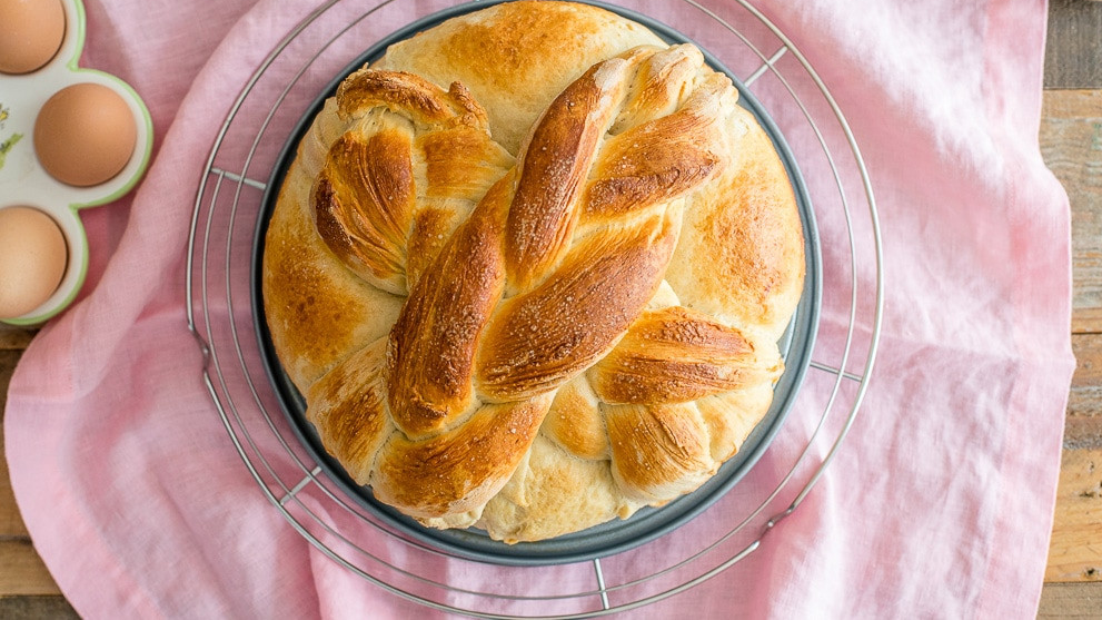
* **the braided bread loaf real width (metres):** 0.18
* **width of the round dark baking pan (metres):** 0.21
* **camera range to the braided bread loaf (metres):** 0.38
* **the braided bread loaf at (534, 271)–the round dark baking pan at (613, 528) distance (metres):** 0.13
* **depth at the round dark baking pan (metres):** 0.45
